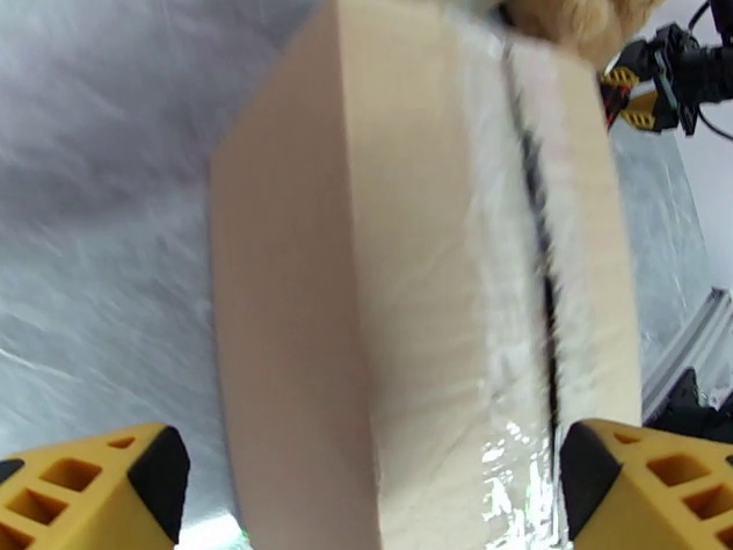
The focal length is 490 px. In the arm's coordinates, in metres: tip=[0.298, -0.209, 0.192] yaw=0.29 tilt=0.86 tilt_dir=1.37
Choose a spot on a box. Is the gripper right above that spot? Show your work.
Box: pixel (382, 243)
Spot straight below the gripper: (235, 383)
Error right in the picture ≈ 0.009 m
Error up in the picture ≈ 0.047 m
Picture right, in the arm's axes = (cos(yaw), sin(yaw)) = (cos(0.29), sin(0.29)) = (0.958, 0.286)
Picture up, in the arm's axes = (-sin(yaw), cos(yaw)) = (-0.286, 0.958)
Move = error right * picture right + error up * picture up = 0.009 * (0.958, 0.286) + 0.047 * (-0.286, 0.958) = (-0.005, 0.048) m
Target = tip + move = (0.298, -0.209) + (-0.005, 0.048) = (0.293, -0.161) m
Distance to move = sqrt((-0.005)^2 + 0.048^2) = 0.048 m
Lined up (within 0.02 m)? 0.048 >= 0.02, so no
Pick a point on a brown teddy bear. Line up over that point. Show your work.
Brown teddy bear: pixel (594, 0)
Spot straight below the gripper: (235, 383)
Error right in the picture ≈ 0.219 m
Error up in the picture ≈ 0.256 m
Picture right, in the arm's axes = (cos(yaw), sin(yaw)) = (cos(0.29), sin(0.29)) = (0.958, 0.286)
Picture up, in the arm's axes = (-sin(yaw), cos(yaw)) = (-0.286, 0.958)
Move = error right * picture right + error up * picture up = 0.219 * (0.958, 0.286) + 0.256 * (-0.286, 0.958) = (0.137, 0.308) m
Target = tip + move = (0.298, -0.209) + (0.137, 0.308) = (0.435, 0.099) m
Distance to move = sqrt(0.137^2 + 0.308^2) = 0.337 m
Lined up to begin with (within 0.02 m)? 0.337 >= 0.02, so no
